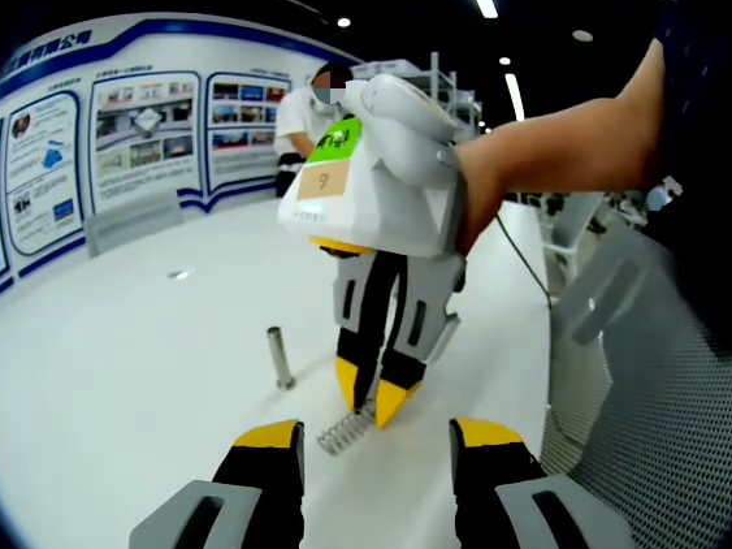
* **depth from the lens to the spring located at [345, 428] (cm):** 17.7
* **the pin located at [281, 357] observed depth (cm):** 20.0
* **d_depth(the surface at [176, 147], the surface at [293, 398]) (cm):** 137.6
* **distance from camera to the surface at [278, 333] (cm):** 19.3
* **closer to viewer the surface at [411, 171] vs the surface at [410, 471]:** surface at [411, 171]
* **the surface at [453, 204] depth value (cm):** 11.8
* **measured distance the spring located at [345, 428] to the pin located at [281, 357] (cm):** 7.3
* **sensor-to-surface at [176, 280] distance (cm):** 41.5
